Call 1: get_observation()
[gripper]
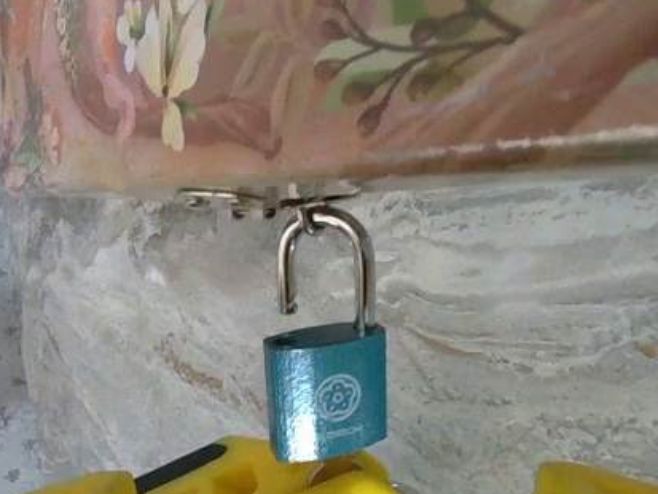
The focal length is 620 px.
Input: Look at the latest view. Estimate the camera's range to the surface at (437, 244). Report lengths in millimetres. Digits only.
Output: 173
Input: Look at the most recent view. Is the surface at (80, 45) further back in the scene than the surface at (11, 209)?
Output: no
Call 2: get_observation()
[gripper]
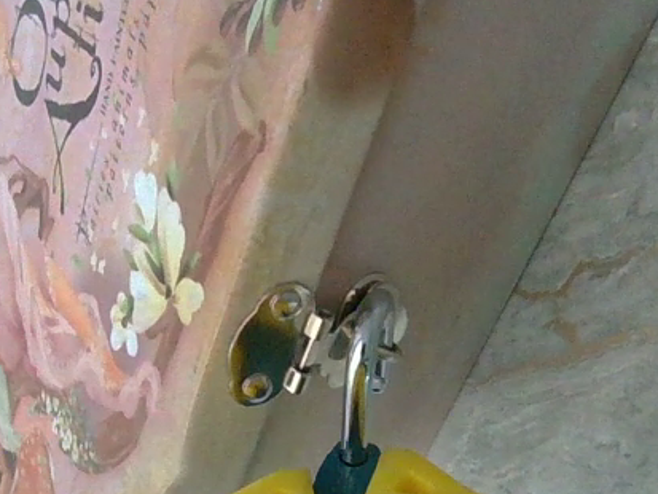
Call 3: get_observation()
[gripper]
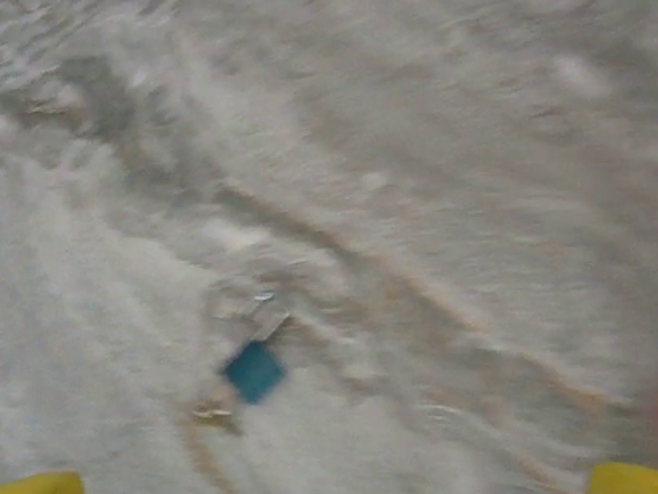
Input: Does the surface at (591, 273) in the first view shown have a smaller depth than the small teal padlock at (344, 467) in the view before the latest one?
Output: no
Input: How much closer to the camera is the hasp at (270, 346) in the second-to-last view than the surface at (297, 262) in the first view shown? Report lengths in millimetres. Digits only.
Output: 124
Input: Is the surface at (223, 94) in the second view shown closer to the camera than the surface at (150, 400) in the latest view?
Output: yes
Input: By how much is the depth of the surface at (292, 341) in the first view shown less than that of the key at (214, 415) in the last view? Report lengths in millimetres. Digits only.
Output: 185
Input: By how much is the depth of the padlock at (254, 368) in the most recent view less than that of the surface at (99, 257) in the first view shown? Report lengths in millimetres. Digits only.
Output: 79
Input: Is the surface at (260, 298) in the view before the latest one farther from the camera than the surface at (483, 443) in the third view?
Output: no
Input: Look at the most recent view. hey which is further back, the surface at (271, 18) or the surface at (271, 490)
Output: surface at (271, 18)
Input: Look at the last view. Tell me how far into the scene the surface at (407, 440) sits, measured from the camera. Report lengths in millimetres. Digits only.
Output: 279
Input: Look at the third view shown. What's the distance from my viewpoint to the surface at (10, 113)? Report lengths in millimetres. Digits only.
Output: 423
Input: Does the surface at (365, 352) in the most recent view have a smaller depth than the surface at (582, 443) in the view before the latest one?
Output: no
